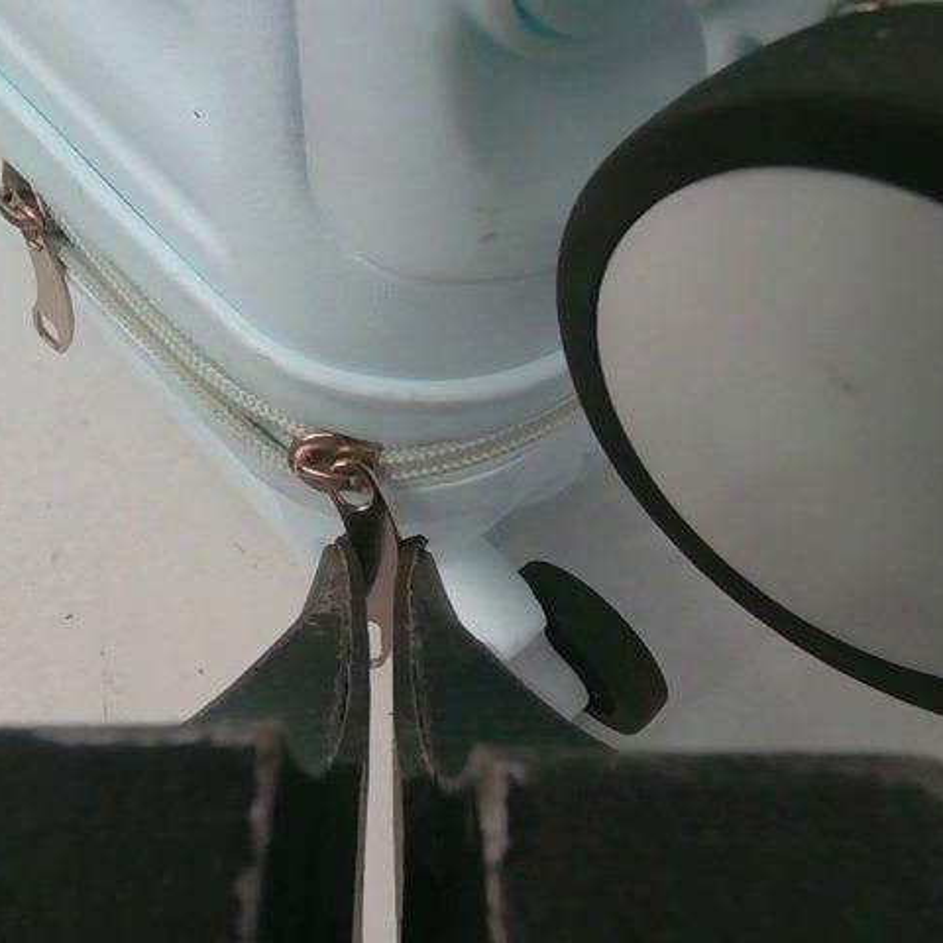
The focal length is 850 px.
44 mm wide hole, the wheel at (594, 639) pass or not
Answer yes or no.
Yes
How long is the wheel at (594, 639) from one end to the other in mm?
49
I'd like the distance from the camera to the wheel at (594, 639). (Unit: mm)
224
